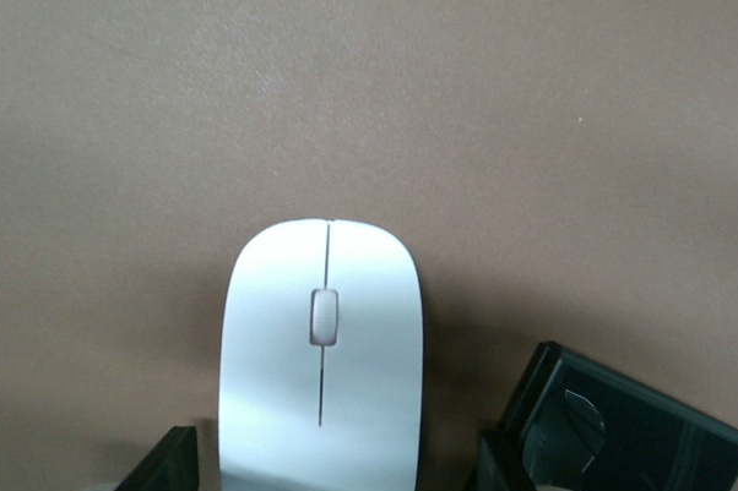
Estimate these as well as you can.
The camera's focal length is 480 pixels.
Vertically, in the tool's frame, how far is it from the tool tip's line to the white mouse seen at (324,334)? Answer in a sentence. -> In the gripper frame, the vertical correction needed to align with the white mouse is 4.2 cm up.
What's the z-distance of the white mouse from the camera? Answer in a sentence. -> The estimated depth of the white mouse from the camera is 14.0 cm.
